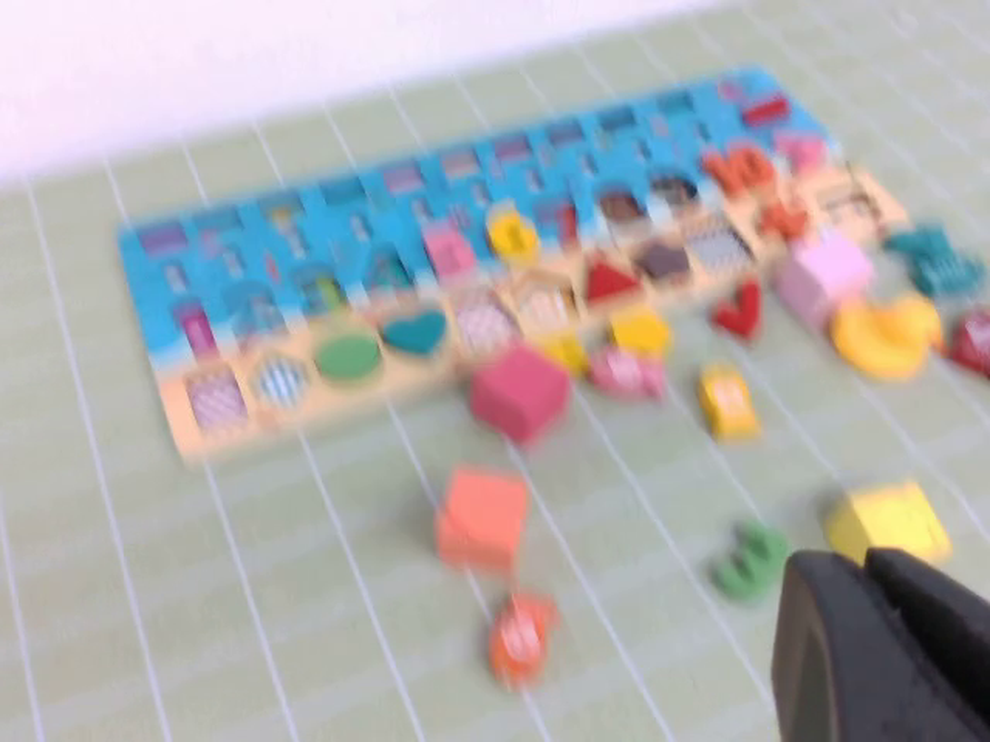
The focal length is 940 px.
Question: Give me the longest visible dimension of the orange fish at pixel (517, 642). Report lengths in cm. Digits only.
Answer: 4.0

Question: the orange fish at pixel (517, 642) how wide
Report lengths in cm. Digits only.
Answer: 2.4

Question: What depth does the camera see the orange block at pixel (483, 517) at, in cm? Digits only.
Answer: 41.4

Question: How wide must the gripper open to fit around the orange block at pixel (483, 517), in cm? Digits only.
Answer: 3.7

